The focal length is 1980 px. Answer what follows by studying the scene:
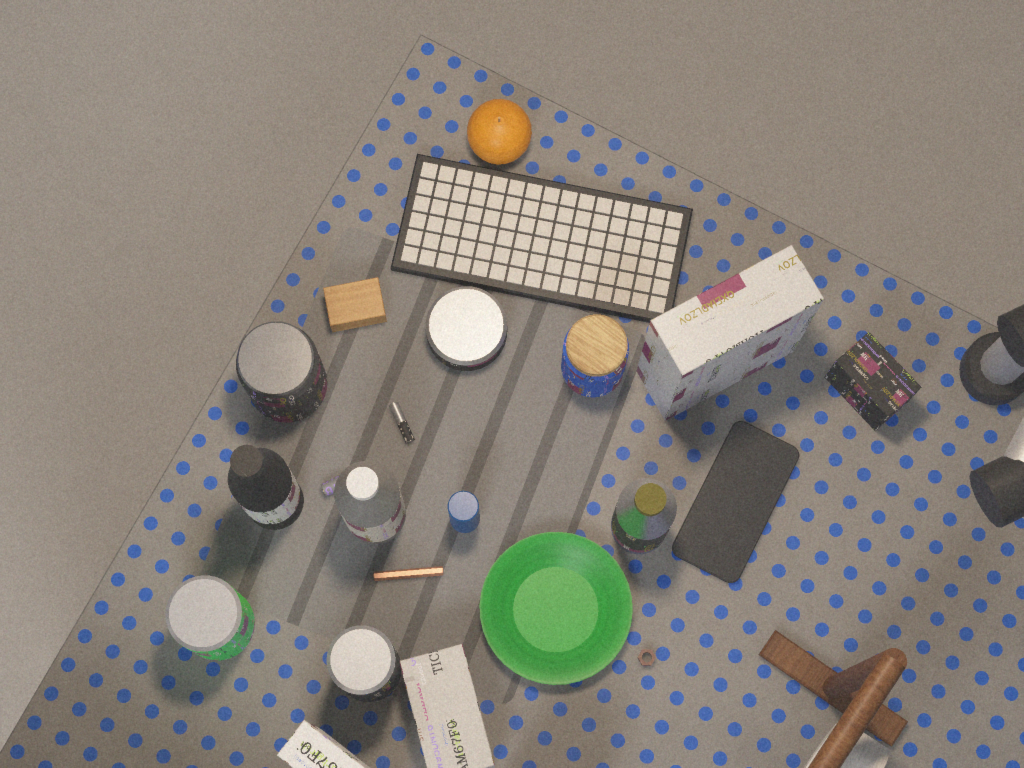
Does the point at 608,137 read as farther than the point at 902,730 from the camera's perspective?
Yes

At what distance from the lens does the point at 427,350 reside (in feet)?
6.854

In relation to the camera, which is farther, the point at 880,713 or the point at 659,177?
the point at 659,177

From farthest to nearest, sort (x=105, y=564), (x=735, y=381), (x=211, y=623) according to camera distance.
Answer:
1. (x=105, y=564)
2. (x=735, y=381)
3. (x=211, y=623)

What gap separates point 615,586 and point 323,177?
1286 millimetres

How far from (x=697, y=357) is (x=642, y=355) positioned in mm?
145

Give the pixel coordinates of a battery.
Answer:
(401, 422)

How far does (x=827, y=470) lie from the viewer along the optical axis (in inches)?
81.18

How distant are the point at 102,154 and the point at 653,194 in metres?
1.288

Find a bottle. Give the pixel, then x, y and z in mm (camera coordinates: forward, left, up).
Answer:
[370,502], at (1888, 135, -113)

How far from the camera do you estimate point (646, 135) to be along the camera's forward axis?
10.288ft

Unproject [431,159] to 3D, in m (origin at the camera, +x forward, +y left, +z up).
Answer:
(2.121, 0.086, 0.240)

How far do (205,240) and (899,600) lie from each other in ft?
4.752

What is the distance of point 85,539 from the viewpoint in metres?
2.993

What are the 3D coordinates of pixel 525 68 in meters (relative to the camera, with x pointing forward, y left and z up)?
(3.160, -0.022, 0.503)

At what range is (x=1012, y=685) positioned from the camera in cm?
201.4

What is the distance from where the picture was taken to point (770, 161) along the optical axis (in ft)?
10.258

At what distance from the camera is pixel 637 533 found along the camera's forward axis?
75.62 inches

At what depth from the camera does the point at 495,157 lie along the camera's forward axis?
2.092 meters
